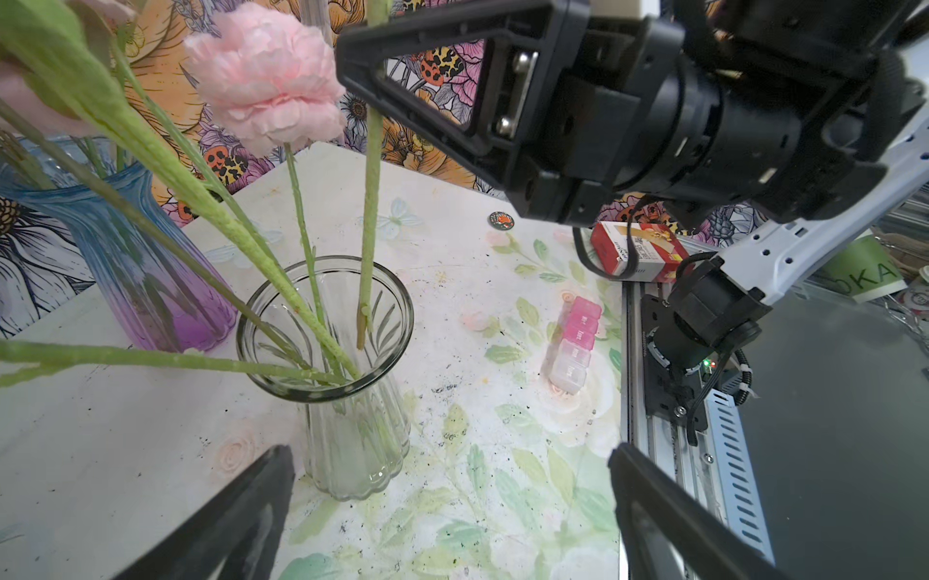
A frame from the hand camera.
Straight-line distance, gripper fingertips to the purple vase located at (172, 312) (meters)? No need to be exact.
0.40
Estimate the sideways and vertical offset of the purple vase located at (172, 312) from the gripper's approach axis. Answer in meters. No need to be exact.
0.30 to the left; 0.10 down
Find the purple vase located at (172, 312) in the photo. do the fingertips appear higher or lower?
lower
